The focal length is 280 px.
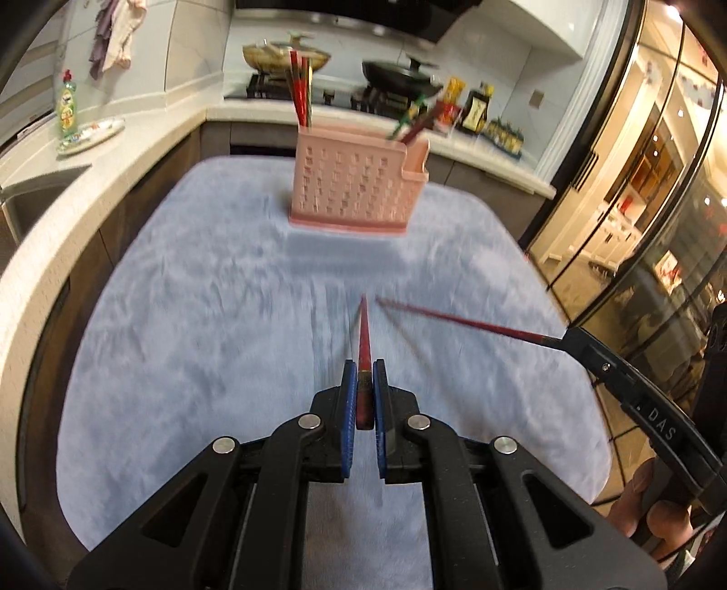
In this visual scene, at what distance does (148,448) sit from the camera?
15.7cm

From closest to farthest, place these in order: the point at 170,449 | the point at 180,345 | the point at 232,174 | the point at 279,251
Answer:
1. the point at 170,449
2. the point at 180,345
3. the point at 279,251
4. the point at 232,174

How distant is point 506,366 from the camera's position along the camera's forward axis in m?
0.31

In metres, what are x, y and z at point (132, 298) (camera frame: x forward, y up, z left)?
(0.240, -0.004, 0.266)

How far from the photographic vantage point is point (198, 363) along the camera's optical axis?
0.736 feet

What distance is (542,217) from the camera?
3.500 feet

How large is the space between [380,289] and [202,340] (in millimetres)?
214

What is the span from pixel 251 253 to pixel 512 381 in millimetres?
361

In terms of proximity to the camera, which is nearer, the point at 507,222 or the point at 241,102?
the point at 241,102

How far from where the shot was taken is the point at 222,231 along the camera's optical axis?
1.131 ft

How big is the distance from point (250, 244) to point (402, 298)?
0.21m

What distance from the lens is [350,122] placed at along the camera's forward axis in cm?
68.3

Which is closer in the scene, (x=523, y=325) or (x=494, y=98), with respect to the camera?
(x=523, y=325)

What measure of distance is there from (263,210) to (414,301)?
26.2 cm

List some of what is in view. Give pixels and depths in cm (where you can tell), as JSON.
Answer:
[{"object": "pink basket", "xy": [359, 182], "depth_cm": 34.8}, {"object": "blue cloth", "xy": [204, 318], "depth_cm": 25.6}, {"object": "red chopstick", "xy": [363, 336]}]

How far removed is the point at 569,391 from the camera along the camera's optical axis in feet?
1.00

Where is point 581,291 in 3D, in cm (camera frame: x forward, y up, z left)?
(231.8, 3.1, -230.6)

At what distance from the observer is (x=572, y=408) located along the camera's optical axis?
28.7cm
